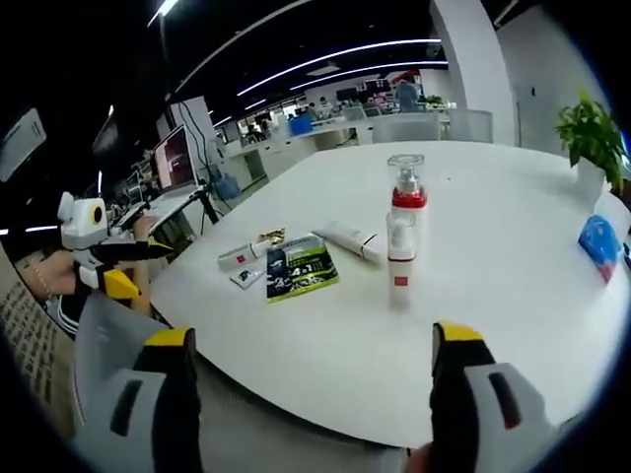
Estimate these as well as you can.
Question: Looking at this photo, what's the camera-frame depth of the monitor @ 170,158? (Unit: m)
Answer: 0.624 m.

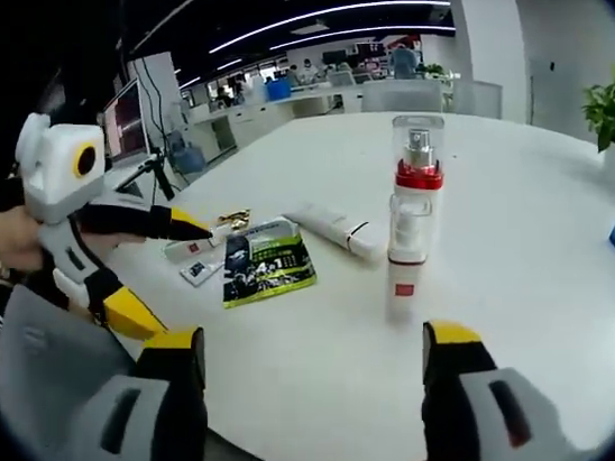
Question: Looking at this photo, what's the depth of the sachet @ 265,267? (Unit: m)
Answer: 0.297 m.

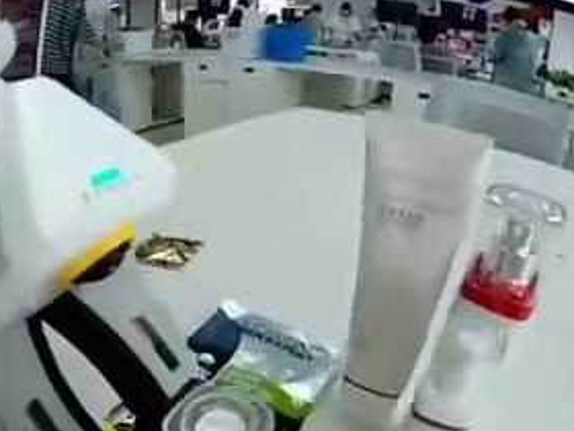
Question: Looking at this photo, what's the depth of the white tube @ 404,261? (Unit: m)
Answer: 0.207 m.

